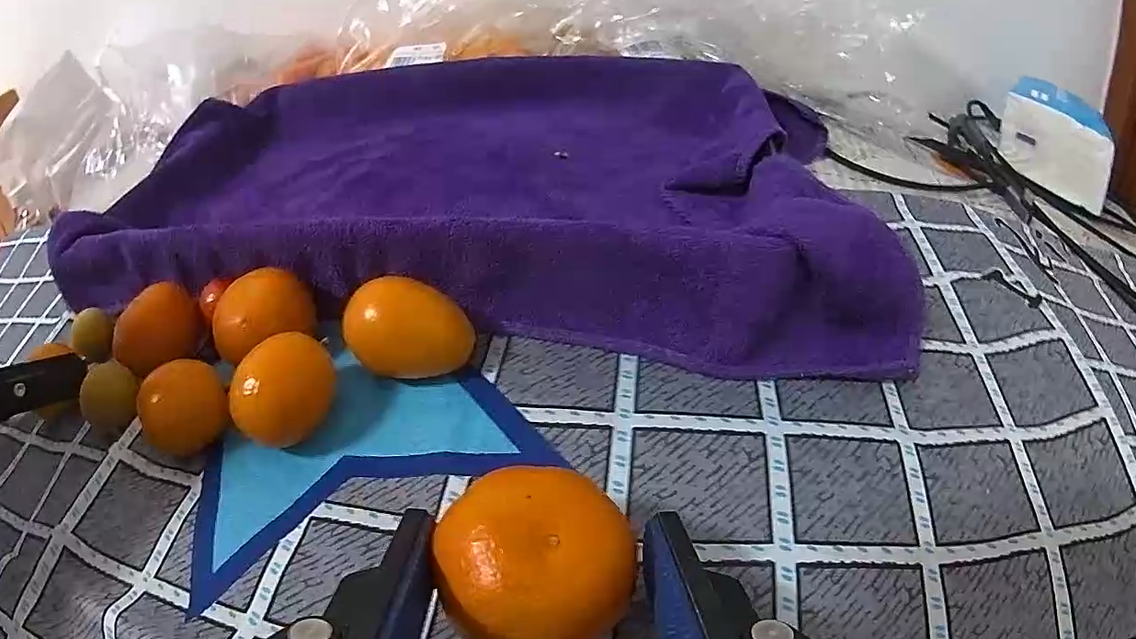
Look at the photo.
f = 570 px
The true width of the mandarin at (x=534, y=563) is 0.038 metres.
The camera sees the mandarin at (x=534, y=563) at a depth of 0.098 metres.
